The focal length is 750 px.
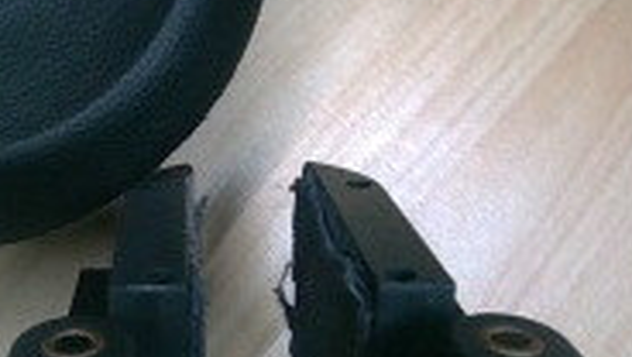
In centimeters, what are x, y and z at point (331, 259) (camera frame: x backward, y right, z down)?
(-8.6, 0.2, 0.9)

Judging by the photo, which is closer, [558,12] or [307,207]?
[307,207]

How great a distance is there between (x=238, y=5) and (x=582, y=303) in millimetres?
81

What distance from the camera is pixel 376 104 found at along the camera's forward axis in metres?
0.128

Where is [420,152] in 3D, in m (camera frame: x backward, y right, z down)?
(-0.129, 0.017, -0.004)

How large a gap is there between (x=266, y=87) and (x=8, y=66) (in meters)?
0.042

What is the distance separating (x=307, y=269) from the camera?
95mm

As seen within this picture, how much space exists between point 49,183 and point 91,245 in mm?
26

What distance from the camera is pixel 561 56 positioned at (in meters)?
0.139

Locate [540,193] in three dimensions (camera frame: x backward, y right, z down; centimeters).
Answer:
(-13.4, 3.7, 0.3)

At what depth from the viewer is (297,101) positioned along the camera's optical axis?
12.4 centimetres

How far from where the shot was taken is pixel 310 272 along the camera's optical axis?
94 mm

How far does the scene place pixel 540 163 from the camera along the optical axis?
0.135 metres

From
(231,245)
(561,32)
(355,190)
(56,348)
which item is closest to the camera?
(56,348)

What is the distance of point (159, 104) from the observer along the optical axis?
0.086 m

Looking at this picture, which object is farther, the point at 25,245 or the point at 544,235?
the point at 544,235

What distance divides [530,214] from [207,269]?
0.056 m

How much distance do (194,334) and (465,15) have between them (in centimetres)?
8.1

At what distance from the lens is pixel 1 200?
0.090m

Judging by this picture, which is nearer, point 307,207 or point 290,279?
point 307,207

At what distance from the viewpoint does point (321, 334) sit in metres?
0.090

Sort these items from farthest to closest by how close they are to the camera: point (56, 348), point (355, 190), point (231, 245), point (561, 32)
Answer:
point (561, 32)
point (231, 245)
point (355, 190)
point (56, 348)
